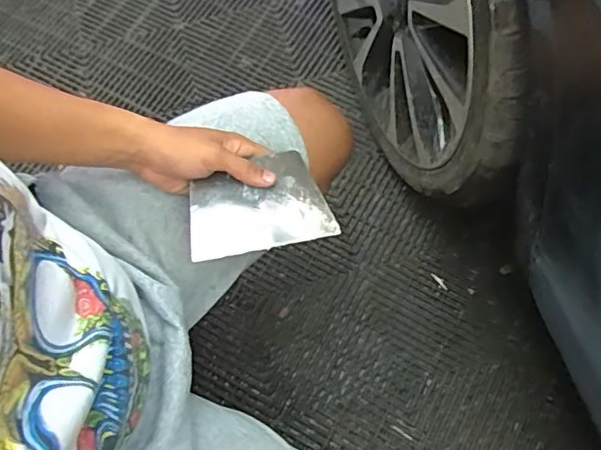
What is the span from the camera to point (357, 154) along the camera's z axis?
110.2cm

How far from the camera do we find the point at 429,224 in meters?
1.040

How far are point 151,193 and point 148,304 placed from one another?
0.118m

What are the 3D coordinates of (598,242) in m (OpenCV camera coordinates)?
(0.235, 0.014, 0.458)

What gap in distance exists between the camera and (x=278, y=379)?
3.090 feet

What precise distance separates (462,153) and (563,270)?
0.233m

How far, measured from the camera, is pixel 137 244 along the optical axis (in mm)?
614

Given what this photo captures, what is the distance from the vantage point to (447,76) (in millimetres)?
720

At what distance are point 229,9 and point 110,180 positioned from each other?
2.409 ft

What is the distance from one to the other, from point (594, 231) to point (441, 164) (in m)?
0.370

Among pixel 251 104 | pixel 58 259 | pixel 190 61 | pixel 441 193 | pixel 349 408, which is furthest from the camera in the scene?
pixel 190 61

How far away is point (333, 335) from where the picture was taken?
3.160 ft

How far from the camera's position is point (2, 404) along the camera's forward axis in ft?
1.091

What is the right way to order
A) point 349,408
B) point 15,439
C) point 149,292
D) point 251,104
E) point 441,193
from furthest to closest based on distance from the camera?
point 349,408 → point 441,193 → point 251,104 → point 149,292 → point 15,439

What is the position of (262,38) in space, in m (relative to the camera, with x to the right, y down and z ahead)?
(-0.079, -0.387, 1.206)

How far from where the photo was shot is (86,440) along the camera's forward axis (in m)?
0.420

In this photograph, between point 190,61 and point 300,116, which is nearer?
point 300,116

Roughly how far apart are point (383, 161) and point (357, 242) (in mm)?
166

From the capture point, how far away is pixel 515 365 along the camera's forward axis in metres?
0.937

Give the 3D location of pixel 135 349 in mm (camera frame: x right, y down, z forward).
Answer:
(-150, 114, 530)

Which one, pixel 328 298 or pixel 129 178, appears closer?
pixel 129 178

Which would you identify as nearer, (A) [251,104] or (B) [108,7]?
(A) [251,104]
